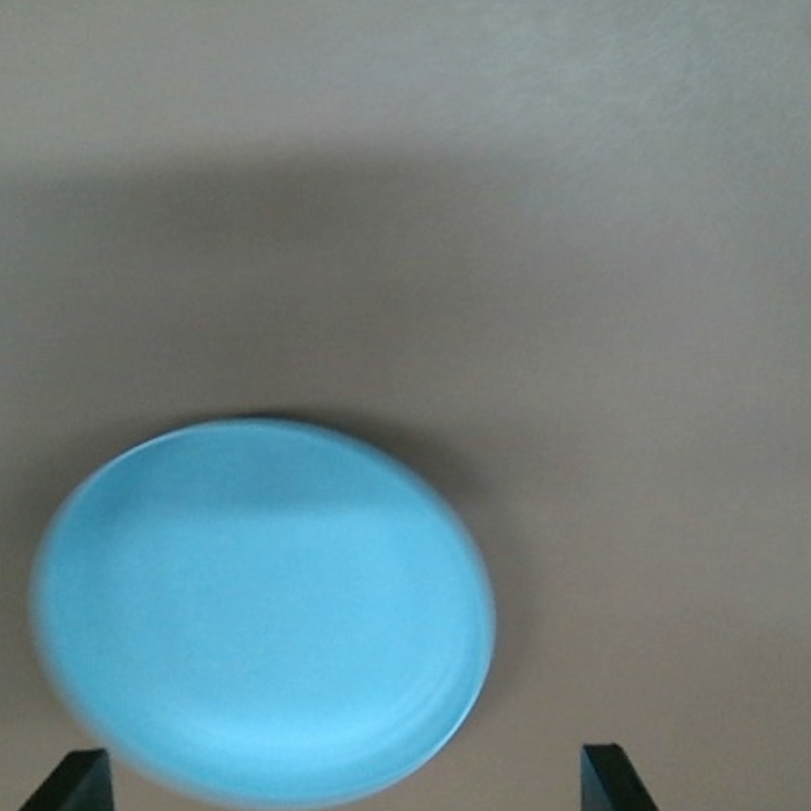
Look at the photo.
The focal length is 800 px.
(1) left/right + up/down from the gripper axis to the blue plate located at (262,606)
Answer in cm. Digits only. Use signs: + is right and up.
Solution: [-5.3, -3.1]
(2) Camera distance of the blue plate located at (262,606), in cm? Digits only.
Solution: 37.7
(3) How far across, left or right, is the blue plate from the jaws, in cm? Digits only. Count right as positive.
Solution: -5.3
